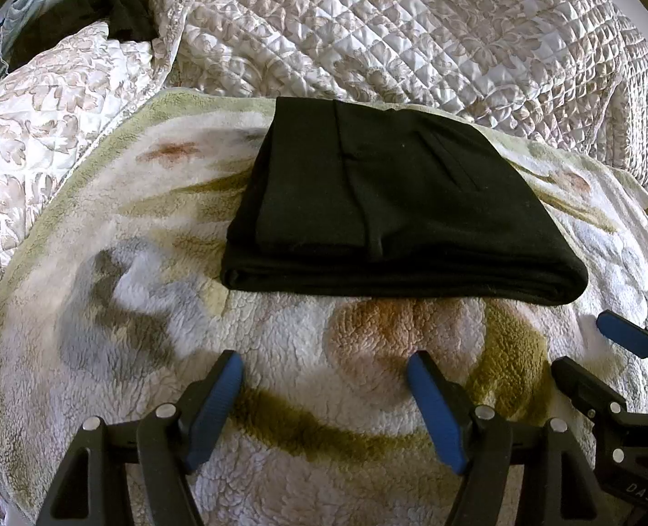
- In this image, which is closer: the fleece blanket at 281,468 or pixel 465,294?
- the fleece blanket at 281,468
- Taking pixel 370,419 as the reference, how far behind it is the black pants at 386,207 in depth in millimetres? A rough figure will do.
- 44 mm
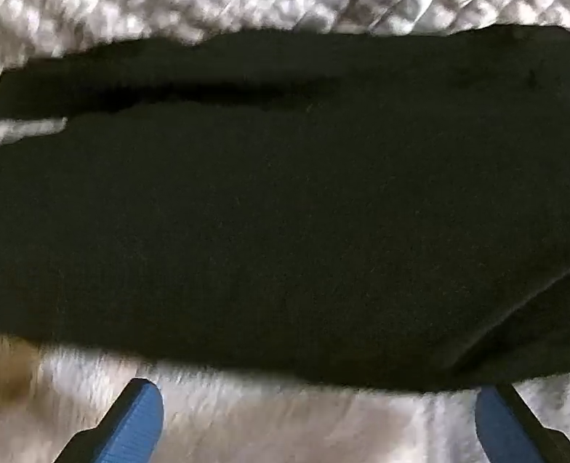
- In this image, which is closer: pixel 559,328 or pixel 99,382?
- pixel 559,328
- Taking pixel 267,345 as the reference, how far behind it is pixel 452,93 in depth in millimetres? A rough figure will do.
- 104 mm
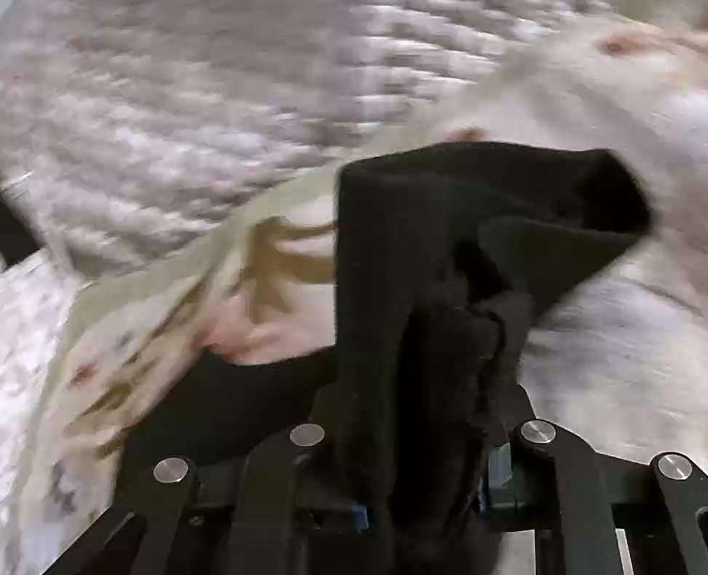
- In this image, which is closer: pixel 93,271 or pixel 343,131?
- pixel 343,131
- Taking pixel 124,408 as the reference, how far behind it is pixel 53,304 in depth in millimetres? A rough figure will do.
- 184 mm
